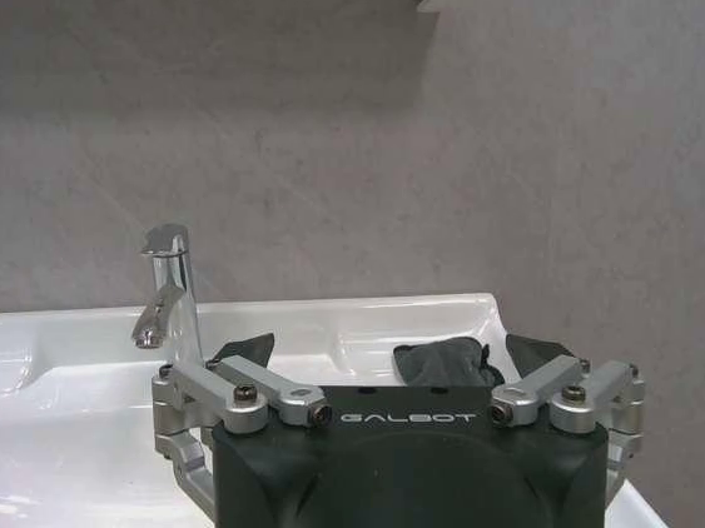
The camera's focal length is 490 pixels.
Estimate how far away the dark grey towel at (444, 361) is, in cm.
57.7
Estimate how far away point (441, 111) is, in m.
0.622
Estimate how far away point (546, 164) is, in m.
0.655
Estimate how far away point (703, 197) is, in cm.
69.4
